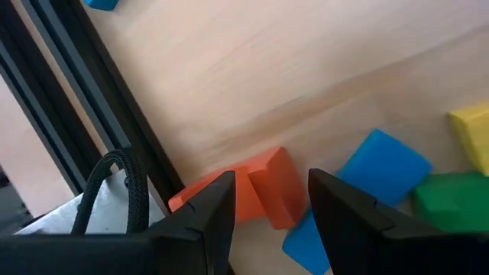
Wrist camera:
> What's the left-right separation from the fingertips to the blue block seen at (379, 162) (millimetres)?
Right: 41 millimetres
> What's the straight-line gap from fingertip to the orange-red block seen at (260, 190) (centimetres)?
0.7 centimetres
